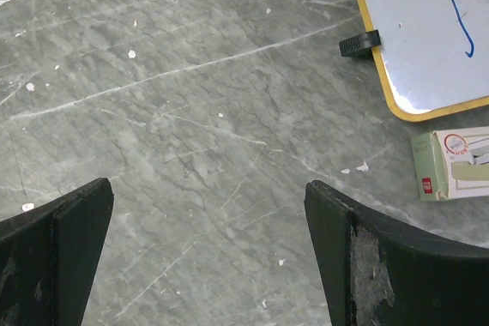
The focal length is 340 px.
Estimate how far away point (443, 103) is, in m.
0.25
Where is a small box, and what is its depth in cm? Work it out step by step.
Location: (451, 158)
Edge pixels: (449, 130), (455, 198)
Size in pixels = sqrt((455 - 449)^2 + (198 - 130)^2) = 68 px
Real size ≈ 5.2 cm
Distance from the camera = focal length * real size / size in pixels = 340 * 5.2 / 68 = 26.0 cm
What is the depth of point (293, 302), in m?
0.27
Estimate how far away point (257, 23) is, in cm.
30.9
